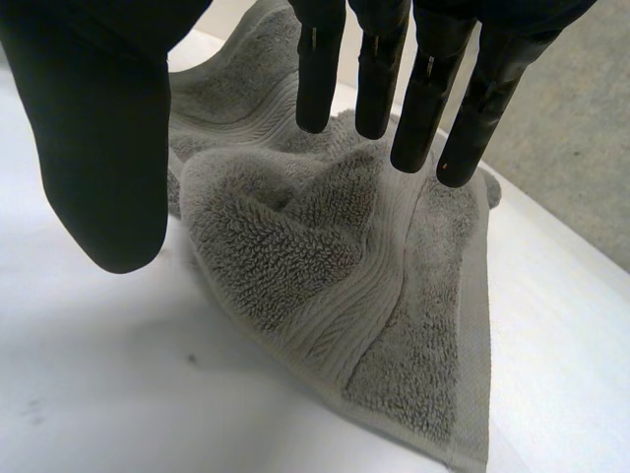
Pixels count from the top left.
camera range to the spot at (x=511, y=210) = 59.1 cm.
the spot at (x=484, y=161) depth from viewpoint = 78.8 cm.
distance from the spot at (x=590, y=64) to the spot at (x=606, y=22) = 6.5 cm.
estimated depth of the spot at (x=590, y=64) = 64.4 cm.
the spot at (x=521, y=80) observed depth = 73.5 cm.
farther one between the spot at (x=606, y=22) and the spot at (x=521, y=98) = The spot at (x=521, y=98).
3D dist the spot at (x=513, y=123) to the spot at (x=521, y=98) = 4.8 cm.
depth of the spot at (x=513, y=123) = 74.4 cm.
